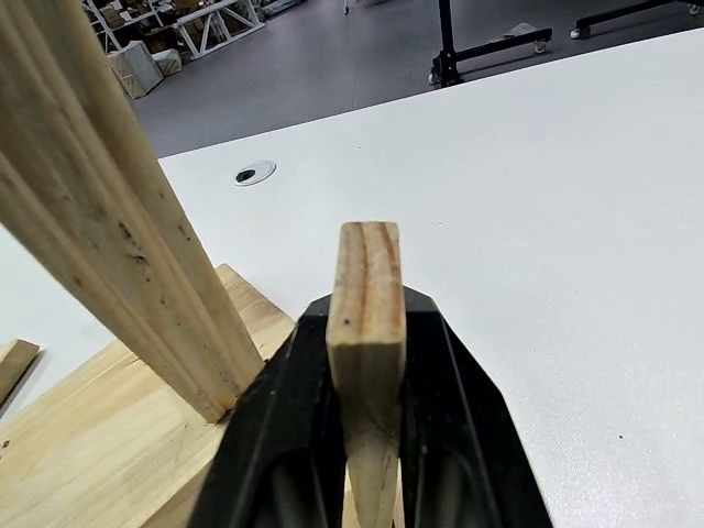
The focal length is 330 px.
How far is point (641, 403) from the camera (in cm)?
15.3
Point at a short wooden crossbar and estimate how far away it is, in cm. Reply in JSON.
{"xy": [365, 276], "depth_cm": 6.7}
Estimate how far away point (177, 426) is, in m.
0.167
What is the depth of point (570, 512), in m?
0.136
